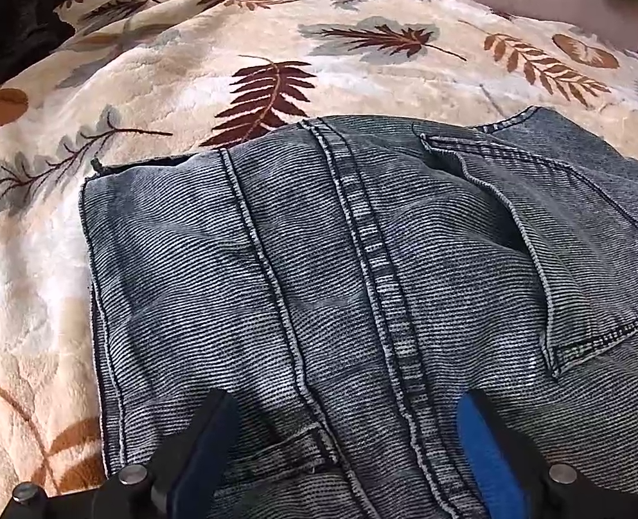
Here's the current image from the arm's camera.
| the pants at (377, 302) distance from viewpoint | 11.3 cm. |
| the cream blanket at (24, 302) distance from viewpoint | 14.6 cm. |
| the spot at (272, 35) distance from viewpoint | 33.4 cm. |
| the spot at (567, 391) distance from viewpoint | 10.1 cm. |
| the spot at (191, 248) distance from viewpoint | 13.0 cm. |
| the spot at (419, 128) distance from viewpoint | 17.9 cm. |
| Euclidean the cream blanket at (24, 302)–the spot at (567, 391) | 22.1 cm. |
